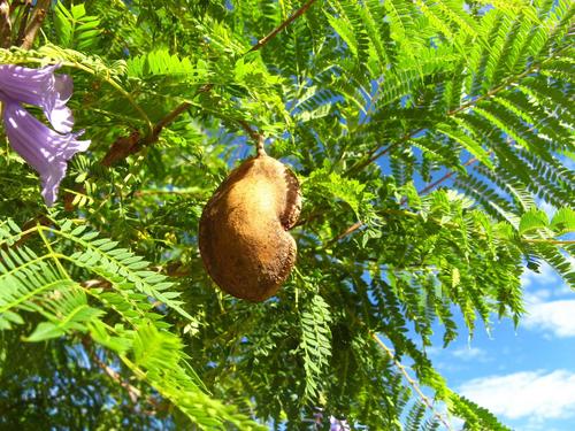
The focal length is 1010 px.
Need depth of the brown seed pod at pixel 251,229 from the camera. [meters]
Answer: 0.395 meters
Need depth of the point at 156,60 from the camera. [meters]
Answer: 0.377 meters
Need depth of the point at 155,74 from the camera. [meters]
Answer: 0.381 meters
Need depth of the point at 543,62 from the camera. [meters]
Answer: 0.493 meters
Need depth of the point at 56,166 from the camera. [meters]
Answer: 0.368 meters
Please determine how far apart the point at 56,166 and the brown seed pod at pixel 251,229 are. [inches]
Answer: 3.1 inches
